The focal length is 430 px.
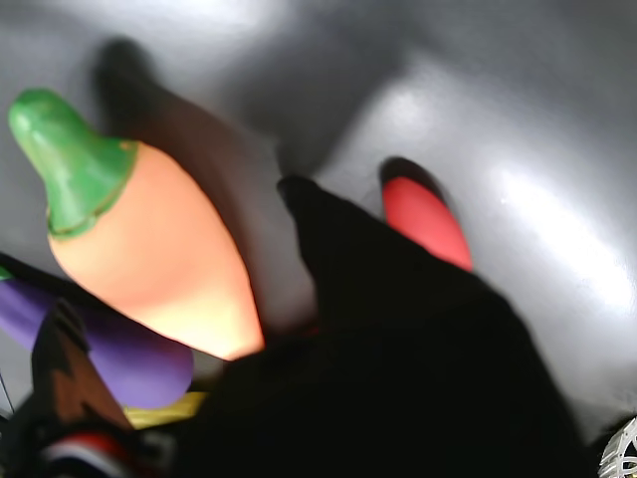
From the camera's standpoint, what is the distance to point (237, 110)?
0.12 m

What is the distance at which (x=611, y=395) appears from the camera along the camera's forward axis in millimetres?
234

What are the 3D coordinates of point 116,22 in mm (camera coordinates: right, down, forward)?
(-54, -62, 97)

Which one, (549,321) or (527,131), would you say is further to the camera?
(549,321)

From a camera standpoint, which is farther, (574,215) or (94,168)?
(574,215)

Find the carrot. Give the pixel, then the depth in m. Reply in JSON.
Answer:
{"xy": [150, 239], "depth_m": 0.103}

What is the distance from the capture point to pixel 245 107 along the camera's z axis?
11.5 centimetres

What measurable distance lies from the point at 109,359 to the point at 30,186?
77 millimetres

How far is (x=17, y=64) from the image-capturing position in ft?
0.34

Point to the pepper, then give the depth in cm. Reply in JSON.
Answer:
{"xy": [423, 218], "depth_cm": 12.0}

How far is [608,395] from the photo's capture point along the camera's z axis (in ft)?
0.77

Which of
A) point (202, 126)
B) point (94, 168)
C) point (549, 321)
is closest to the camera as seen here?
point (94, 168)

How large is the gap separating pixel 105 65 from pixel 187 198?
5.0cm

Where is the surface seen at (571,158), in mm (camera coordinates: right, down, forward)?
(87, -27, 117)

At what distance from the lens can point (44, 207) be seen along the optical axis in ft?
0.47

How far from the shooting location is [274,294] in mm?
166

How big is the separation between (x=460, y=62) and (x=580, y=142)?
52mm

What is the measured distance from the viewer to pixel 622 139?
108 millimetres
